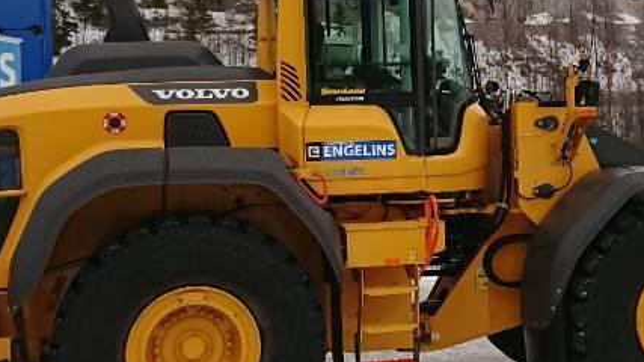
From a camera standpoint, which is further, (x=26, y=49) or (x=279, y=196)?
(x=26, y=49)

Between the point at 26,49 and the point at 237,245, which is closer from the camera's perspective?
the point at 237,245

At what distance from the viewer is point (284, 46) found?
5042mm

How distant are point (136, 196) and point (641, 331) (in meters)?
2.77

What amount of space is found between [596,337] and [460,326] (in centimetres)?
82

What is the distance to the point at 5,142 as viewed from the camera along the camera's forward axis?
4.88m

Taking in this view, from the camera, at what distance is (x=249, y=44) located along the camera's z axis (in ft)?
20.9

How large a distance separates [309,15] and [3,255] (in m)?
1.97

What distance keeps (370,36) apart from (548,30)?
66.5ft

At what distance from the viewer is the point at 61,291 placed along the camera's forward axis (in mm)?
5172

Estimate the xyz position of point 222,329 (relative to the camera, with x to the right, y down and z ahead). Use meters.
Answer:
(-0.49, 0.74, 4.77)

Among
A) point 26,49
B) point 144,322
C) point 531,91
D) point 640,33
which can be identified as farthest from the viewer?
point 640,33

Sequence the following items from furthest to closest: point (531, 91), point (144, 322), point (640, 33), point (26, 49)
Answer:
point (640, 33)
point (26, 49)
point (531, 91)
point (144, 322)

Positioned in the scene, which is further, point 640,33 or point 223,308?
point 640,33

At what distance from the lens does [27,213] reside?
4.85 meters

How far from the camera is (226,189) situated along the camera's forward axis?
4927 millimetres

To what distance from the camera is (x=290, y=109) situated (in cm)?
499

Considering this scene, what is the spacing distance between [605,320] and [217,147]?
2.25 metres

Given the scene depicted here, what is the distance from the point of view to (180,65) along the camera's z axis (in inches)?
206

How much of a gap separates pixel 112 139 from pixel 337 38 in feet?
4.19

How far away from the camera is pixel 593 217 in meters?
4.85

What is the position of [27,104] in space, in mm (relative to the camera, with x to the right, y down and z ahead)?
(-1460, -385, 4887)

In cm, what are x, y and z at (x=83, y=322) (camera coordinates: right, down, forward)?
(-112, 67, 462)
